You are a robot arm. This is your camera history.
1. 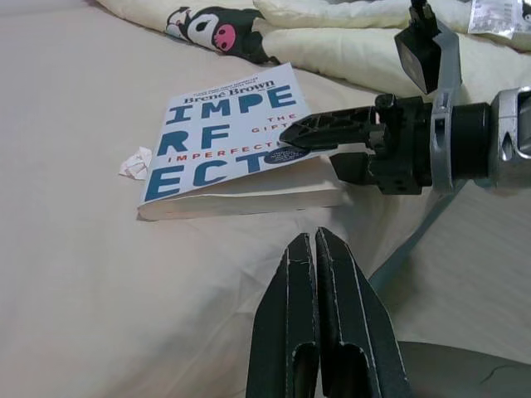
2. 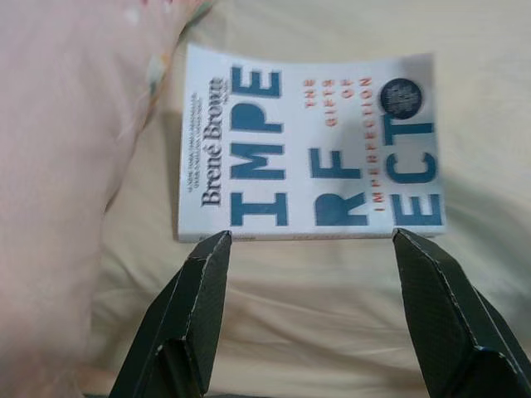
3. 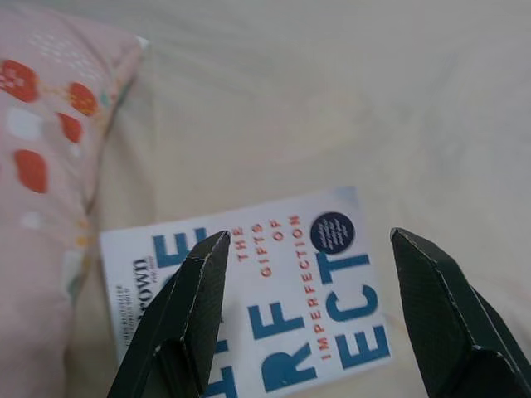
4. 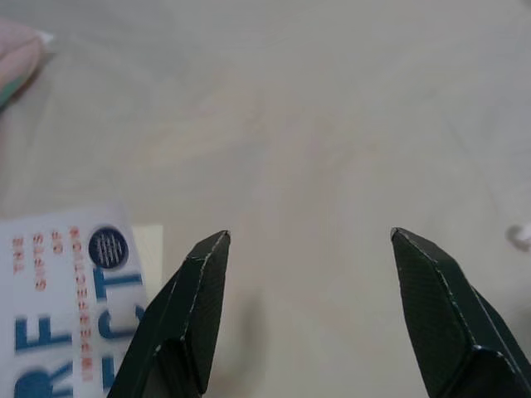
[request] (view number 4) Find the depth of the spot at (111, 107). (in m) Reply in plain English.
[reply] Roughly 0.423 meters.
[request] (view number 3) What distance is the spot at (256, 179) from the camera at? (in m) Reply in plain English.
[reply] 0.368 meters, roughly.
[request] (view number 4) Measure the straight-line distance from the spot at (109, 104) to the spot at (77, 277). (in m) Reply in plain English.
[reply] That's roughly 0.265 meters.
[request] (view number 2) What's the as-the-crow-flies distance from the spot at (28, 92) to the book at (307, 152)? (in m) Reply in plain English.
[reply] Straight line: 0.167 meters.
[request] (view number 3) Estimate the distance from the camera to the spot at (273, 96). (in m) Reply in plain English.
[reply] Somewhere near 0.453 meters.
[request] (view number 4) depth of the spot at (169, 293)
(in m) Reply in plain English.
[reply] Its depth is about 0.077 meters.
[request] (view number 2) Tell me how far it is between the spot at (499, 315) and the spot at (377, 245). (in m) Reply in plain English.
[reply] Around 0.165 meters.
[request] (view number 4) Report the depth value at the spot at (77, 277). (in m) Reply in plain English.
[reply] 0.238 meters, roughly.
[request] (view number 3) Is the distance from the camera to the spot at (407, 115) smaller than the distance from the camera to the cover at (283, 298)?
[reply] no
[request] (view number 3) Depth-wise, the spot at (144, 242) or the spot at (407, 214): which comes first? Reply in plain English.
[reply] Looks like the spot at (144, 242).
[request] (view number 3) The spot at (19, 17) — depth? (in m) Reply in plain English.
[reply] Estimated at 0.340 meters.
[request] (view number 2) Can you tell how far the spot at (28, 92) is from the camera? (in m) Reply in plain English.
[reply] About 0.147 meters from the camera.
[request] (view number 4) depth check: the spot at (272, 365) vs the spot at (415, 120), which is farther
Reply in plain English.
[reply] The spot at (415, 120) is further.
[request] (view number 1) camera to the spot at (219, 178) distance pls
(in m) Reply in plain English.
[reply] The spot at (219, 178) sits about 0.240 meters away.
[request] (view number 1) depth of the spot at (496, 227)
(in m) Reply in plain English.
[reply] Somewhere near 0.948 meters.
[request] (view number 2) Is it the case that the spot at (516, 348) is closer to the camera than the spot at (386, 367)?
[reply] yes
